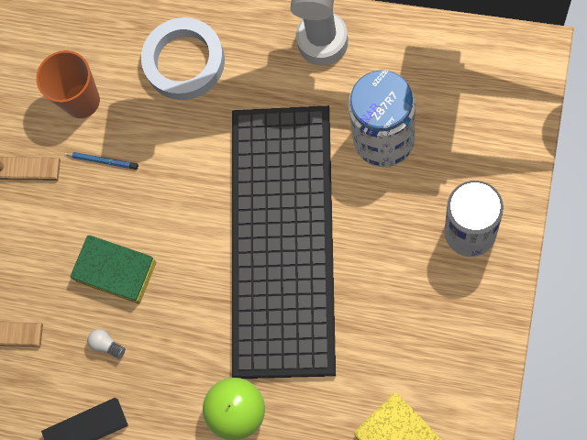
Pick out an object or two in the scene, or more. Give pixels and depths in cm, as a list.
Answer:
- cup (68, 82): 156.3 cm
- jar (382, 118): 136.9 cm

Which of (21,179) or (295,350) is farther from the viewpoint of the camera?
(21,179)

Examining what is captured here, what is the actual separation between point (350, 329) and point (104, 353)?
1.045ft

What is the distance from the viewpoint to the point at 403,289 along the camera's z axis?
57.52 inches

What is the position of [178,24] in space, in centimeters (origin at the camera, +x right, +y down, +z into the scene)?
(-15.7, -26.7, 156.5)

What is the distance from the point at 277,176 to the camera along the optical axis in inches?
59.06

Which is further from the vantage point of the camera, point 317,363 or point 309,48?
point 309,48

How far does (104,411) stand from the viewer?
1438 millimetres

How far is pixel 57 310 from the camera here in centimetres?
149.9

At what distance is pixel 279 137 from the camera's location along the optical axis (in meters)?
1.516

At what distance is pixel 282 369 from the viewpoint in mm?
1435

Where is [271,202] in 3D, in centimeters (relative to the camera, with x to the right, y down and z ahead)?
(-2.9, -2.3, 149.2)

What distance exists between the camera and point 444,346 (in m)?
1.436

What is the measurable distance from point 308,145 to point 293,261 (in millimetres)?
159

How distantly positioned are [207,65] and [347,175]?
0.241m

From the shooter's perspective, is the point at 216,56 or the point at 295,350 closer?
the point at 295,350

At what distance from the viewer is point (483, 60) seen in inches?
60.34

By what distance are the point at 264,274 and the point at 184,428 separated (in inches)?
8.57
